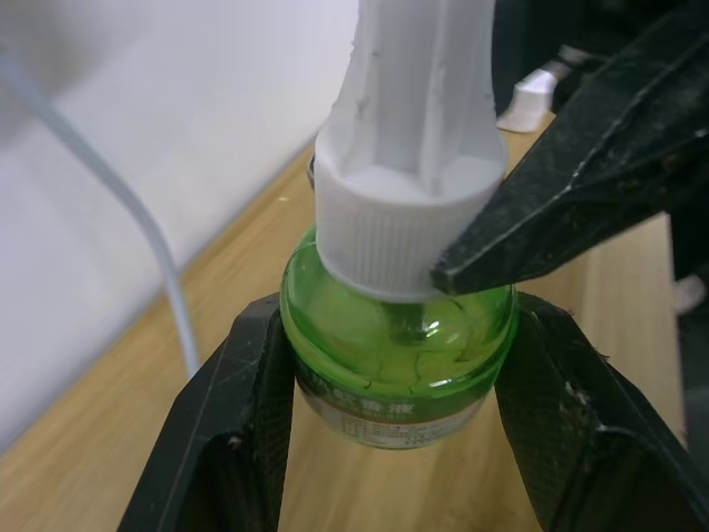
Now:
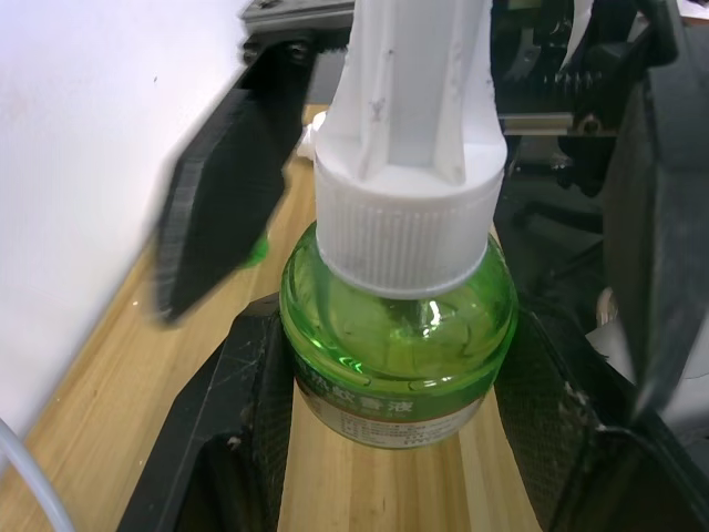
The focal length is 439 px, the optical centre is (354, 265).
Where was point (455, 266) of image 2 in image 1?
moved
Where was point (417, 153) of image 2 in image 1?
moved
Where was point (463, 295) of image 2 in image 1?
moved
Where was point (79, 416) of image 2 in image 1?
[208, 285]
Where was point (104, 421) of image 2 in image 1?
[227, 297]
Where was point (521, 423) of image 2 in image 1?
on the gripper
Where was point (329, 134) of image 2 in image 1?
moved
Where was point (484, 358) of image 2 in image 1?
on the gripper
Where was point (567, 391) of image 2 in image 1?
on the gripper
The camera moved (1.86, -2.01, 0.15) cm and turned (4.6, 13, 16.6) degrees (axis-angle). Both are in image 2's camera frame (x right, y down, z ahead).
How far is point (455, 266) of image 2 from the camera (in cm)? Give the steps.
Match in image 1: it moved, so can't triangulate
Estimated depth: about 5.9 cm
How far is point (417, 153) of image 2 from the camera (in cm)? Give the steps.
Match in image 1: it moved, so can't triangulate
Estimated depth: about 5.5 cm
